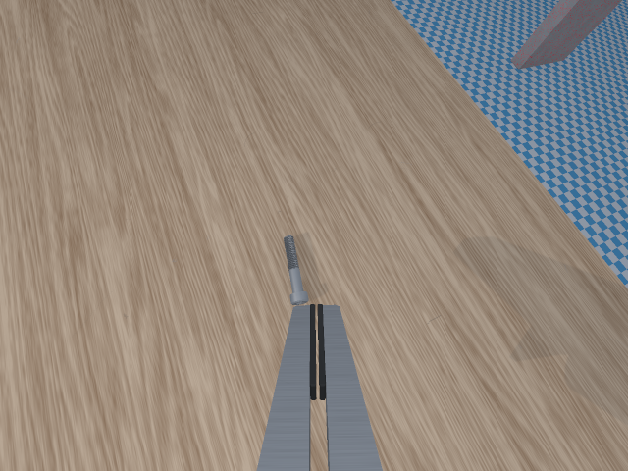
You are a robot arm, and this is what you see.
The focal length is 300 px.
What's the camera depth reading for the bolt near [294, 273]? [millimeters] 207
Can you tell how far point [498, 349] is from the camera? [millimeters] 221
Is the distance from the camera to point [601, 239] greater than the distance to point [154, 321]? True or false? true
Which object lies further away from the lens, point [520, 132] or point [166, 113]? point [520, 132]
Who's farther from the camera here, point [455, 203] or point [426, 106]? point [426, 106]
Distance, the bolt near [294, 273] to point [520, 132]? [millimeters] 1938
In three-dimensional space, how far apart are point [498, 349] and point [166, 113]? [millimeters] 332
